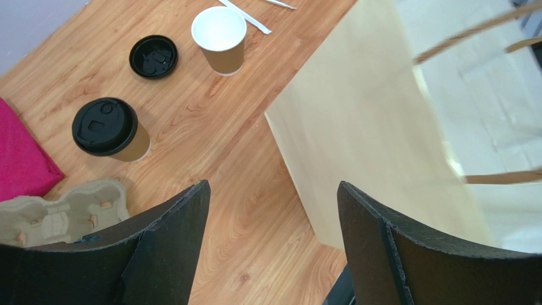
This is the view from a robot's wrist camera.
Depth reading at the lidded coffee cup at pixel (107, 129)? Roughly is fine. about 38 cm
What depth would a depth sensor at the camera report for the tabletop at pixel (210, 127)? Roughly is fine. about 49 cm
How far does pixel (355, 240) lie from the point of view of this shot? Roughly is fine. about 11 cm
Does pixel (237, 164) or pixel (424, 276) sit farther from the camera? pixel (237, 164)
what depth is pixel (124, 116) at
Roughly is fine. about 38 cm
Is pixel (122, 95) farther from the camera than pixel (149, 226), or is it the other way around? pixel (122, 95)
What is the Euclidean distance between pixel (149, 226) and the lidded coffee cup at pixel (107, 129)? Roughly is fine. about 35 cm
